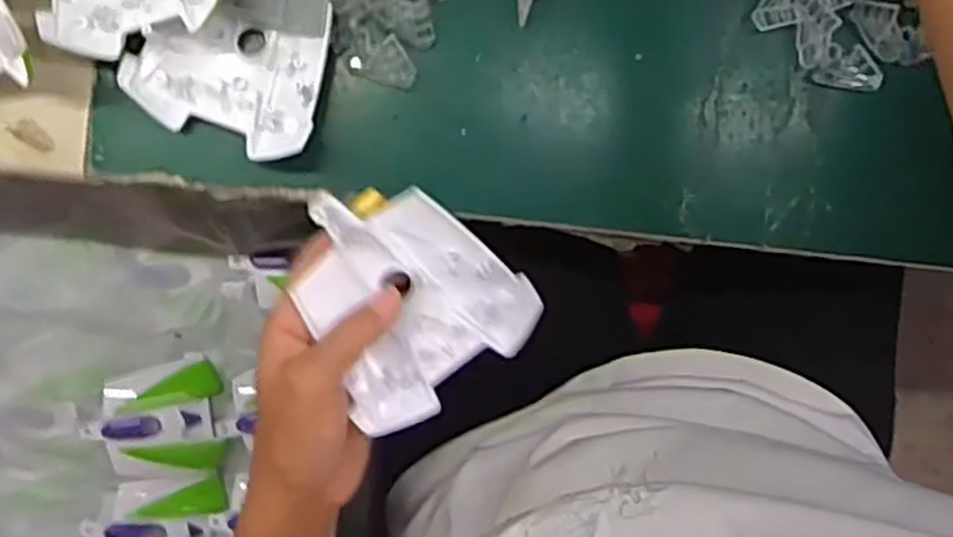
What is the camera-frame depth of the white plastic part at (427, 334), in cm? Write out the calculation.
Edges: (320, 191), (431, 417)
True size parallel to the image plane ≈ 11.6 cm
Apparent size = sqrt((431 - 320)^2 + (417 - 191)^2) = 252 px
Focal length ≈ 820 px
Depth = focal length * true size / apparent size = 820 * 11.6 / 252 = 37.7 cm
